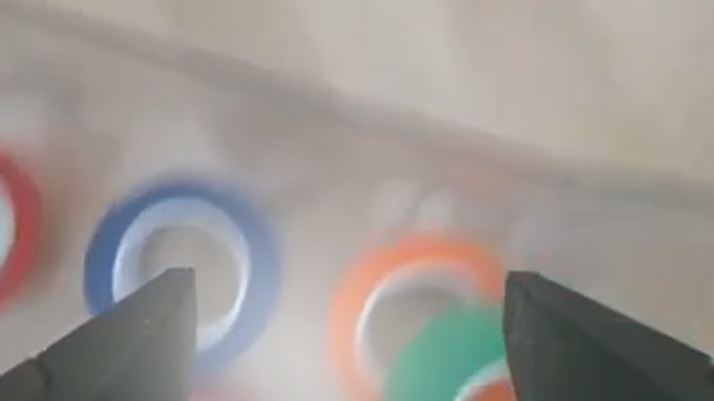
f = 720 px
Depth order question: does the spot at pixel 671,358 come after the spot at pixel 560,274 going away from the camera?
no
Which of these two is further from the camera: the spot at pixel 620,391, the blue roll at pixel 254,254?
the blue roll at pixel 254,254
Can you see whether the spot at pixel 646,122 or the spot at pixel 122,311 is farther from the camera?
the spot at pixel 646,122
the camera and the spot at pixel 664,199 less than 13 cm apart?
no
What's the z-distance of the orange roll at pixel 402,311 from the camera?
approx. 22.6 cm
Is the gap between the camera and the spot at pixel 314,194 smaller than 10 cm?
no
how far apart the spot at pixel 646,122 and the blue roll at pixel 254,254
approx. 13.7 cm
